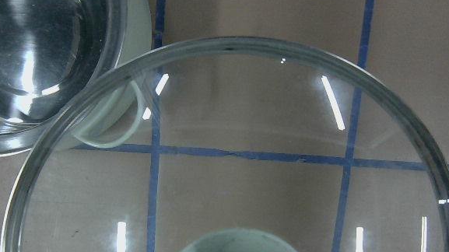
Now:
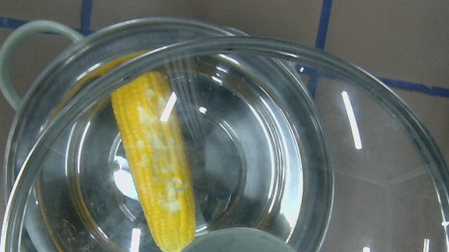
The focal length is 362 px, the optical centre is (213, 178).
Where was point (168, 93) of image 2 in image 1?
out of view
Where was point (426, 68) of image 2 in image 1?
out of view
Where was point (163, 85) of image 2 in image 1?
out of view
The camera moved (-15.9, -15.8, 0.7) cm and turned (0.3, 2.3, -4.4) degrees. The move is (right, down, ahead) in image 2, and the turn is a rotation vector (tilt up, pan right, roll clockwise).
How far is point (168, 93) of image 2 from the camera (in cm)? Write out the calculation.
Match in image 1: out of view, so can't triangulate
Estimated depth ~ 28.3 cm
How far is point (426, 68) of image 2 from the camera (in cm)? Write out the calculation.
Match in image 1: out of view, so can't triangulate
Estimated depth ~ 38.7 cm
